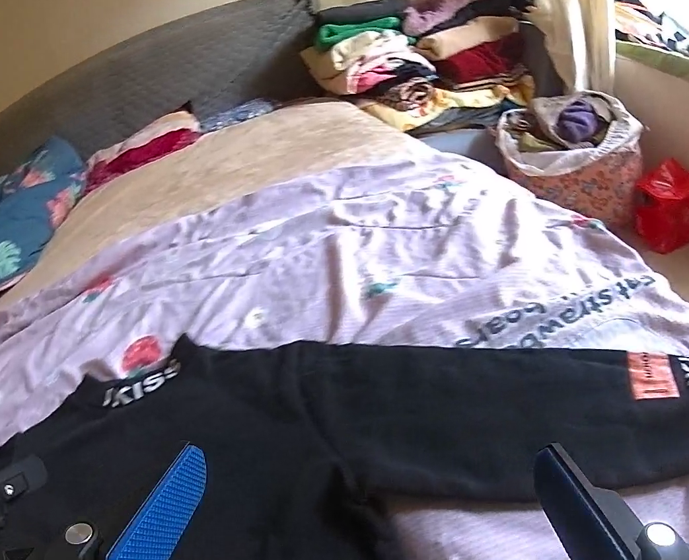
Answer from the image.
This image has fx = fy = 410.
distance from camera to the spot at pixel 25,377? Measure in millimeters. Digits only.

418

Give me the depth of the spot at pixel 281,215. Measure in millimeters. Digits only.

619

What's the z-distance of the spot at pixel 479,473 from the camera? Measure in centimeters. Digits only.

22.2

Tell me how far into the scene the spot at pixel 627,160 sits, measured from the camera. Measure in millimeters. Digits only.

1069

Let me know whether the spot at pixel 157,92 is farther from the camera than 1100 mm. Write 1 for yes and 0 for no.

1

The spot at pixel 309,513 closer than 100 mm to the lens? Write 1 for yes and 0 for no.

0

